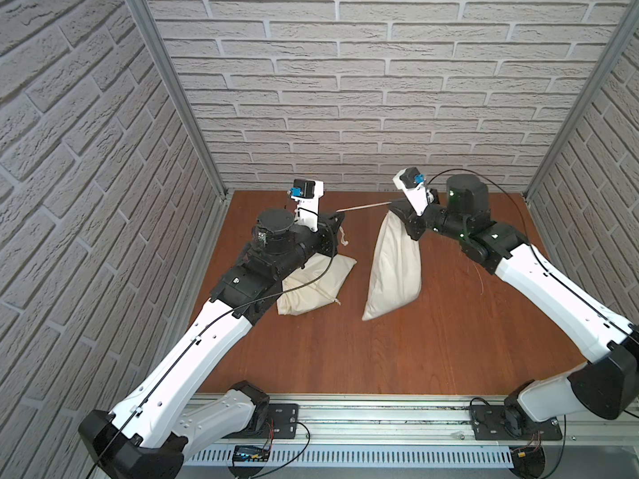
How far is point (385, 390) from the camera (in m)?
0.81
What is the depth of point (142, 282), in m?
0.82
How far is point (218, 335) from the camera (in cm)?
44.1
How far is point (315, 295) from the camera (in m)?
0.91
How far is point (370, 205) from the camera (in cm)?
69.8
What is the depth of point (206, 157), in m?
1.12
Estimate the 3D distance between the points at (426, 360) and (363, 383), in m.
0.17
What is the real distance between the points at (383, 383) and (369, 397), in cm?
4.7
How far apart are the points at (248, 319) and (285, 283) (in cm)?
40.5
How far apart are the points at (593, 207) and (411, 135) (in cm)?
57.9
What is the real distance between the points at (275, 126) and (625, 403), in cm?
104.9
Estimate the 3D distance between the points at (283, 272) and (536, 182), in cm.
104.3
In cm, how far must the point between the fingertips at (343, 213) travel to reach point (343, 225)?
2.8
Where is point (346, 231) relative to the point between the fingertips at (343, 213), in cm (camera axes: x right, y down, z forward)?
0.7, 3.8, 1.7
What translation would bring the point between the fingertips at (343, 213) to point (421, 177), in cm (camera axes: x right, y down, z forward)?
14.6, -6.4, -7.8
